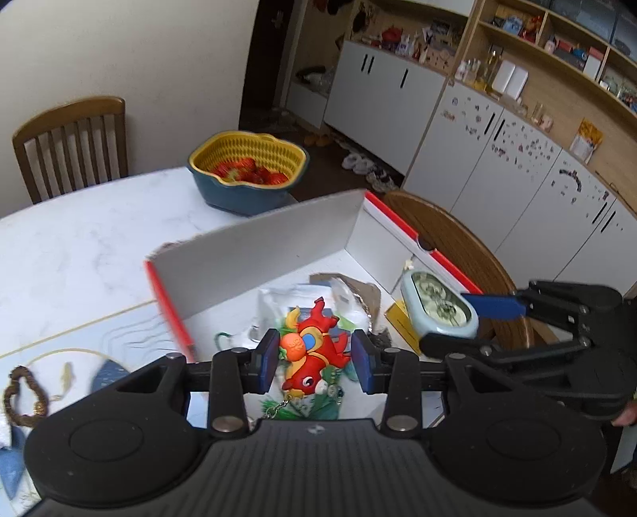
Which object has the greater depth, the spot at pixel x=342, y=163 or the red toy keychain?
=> The spot at pixel x=342, y=163
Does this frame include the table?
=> Yes
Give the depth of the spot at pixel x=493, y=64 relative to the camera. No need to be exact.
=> 5 feet
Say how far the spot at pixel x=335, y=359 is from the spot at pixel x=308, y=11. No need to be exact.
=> 11 feet
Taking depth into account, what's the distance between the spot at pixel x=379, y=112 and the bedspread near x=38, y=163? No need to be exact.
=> I can't spot any bedspread.
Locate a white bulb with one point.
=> The camera can't see the white bulb from here.
